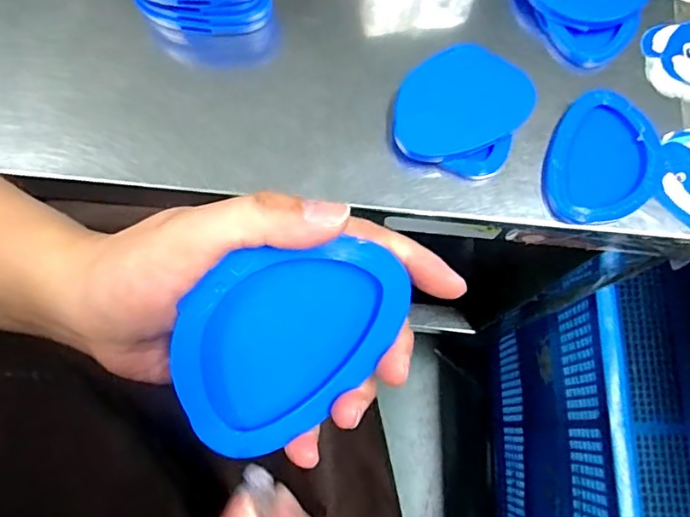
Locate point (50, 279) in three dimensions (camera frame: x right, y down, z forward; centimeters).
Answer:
(-10.9, 0.8, 20.5)

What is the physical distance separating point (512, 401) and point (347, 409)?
844 millimetres

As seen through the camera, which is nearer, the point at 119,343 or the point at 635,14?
the point at 119,343

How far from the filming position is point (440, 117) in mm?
369

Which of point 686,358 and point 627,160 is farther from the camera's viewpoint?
point 686,358

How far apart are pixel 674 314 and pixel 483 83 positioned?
94.4 cm

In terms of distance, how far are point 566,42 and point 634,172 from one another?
11.1cm

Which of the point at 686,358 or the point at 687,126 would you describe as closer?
the point at 687,126

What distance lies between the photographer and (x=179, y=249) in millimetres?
188

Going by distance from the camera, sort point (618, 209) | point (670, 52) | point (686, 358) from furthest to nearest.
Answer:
point (686, 358)
point (670, 52)
point (618, 209)

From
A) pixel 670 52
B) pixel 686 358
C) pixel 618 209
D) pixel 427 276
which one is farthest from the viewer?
pixel 686 358

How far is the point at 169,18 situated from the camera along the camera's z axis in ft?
1.283

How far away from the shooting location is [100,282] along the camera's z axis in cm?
19.2

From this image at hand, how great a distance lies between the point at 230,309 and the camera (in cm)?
20.8

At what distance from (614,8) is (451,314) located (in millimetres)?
503

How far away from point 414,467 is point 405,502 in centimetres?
6.4

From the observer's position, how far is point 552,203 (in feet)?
1.207

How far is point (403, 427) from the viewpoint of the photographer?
104.6cm

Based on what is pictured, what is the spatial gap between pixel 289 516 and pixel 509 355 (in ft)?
2.831

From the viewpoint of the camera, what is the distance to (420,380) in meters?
1.051

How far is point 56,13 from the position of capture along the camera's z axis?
403mm

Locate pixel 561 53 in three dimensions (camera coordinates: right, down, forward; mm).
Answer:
(158, -150, 405)

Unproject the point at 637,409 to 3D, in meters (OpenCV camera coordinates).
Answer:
(0.544, 0.280, 1.033)
